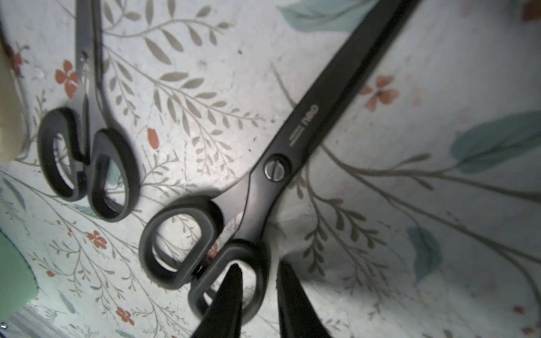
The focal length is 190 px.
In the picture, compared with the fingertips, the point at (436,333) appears lower.
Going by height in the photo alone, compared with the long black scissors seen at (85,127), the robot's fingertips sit lower.
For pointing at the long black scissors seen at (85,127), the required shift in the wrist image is up.
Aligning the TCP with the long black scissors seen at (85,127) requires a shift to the left.
